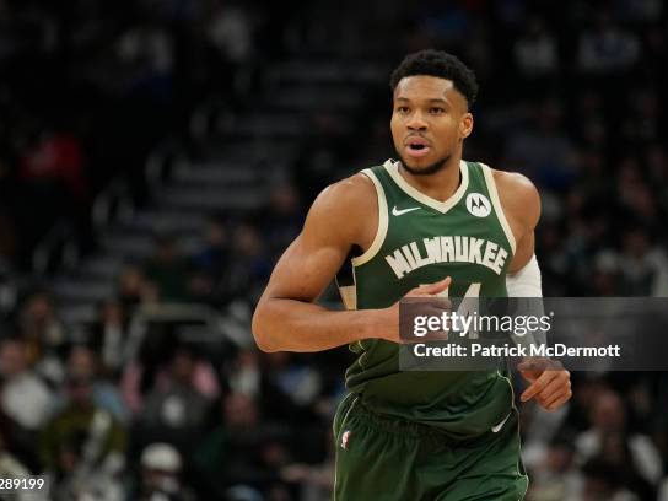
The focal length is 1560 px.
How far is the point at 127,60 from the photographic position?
19340 millimetres

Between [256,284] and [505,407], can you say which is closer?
[505,407]

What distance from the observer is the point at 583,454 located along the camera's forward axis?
11136 mm

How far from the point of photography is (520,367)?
6.15 m

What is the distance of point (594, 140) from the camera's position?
15.6 meters

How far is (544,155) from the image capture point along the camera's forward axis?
15957 mm

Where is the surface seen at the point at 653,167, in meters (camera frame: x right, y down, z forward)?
(3.08, -0.80, 15.01)

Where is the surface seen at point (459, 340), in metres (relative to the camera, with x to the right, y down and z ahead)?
(0.48, 0.34, 5.92)

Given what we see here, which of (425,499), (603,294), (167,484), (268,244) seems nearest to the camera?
(425,499)

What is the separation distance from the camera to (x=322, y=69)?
786 inches

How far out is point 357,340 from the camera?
19.5ft

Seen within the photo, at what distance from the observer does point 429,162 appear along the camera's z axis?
614 centimetres

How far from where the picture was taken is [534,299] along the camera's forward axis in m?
6.23

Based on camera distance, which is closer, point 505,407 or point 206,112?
point 505,407

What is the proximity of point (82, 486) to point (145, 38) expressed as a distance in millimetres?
9370

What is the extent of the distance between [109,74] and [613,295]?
857 centimetres

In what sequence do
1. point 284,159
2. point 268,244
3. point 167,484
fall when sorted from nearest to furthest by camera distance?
point 167,484 < point 268,244 < point 284,159

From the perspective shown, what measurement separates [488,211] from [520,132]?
1031cm

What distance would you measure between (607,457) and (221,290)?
4884 millimetres

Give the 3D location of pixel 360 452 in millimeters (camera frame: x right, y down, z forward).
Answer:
(106, 812, 6254)

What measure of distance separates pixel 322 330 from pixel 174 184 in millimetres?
13313

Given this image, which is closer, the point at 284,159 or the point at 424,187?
the point at 424,187

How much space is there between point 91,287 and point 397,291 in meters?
11.5
